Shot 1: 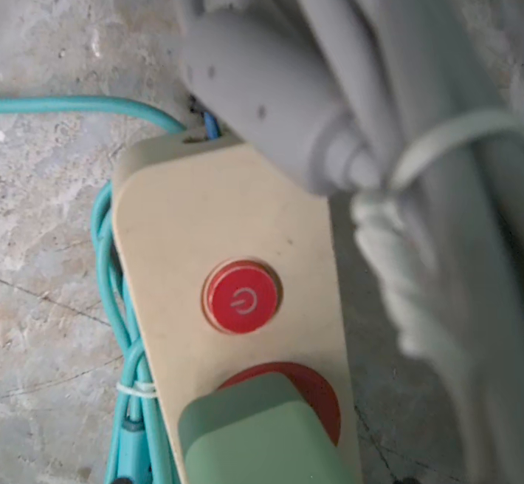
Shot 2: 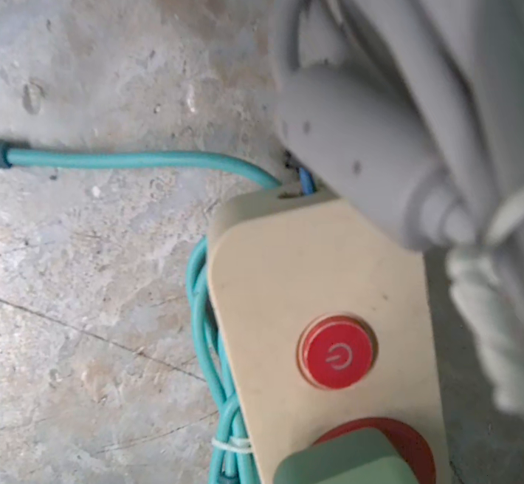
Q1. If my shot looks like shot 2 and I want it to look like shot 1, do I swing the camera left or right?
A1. Right

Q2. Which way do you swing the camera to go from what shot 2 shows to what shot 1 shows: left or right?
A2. Right

